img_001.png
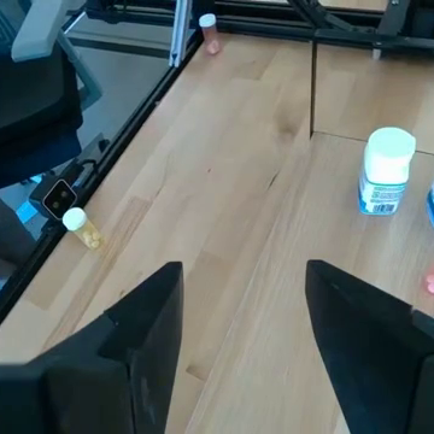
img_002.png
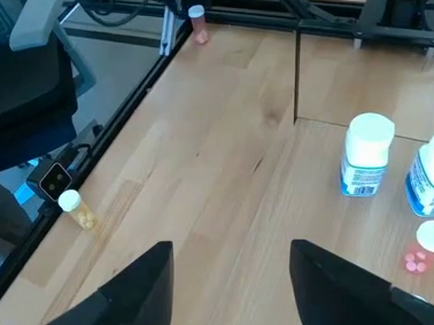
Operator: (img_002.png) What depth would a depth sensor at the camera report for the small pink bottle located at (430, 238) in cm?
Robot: 30.3 cm.
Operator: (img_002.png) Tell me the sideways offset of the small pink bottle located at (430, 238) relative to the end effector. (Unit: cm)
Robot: Right 17.9 cm.
